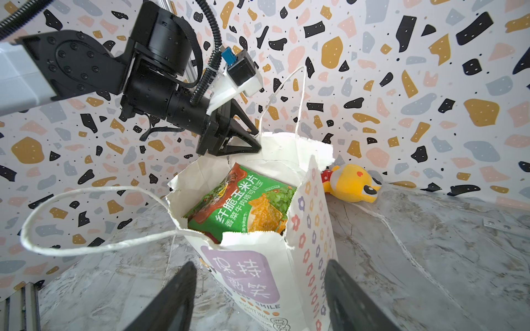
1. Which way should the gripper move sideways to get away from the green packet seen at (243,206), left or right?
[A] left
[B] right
[B] right
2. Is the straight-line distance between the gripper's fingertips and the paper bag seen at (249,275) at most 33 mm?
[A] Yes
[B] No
[B] No
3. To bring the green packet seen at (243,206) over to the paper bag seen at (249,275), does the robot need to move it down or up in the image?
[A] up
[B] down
[B] down
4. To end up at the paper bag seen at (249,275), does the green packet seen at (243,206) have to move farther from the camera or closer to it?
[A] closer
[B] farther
[A] closer
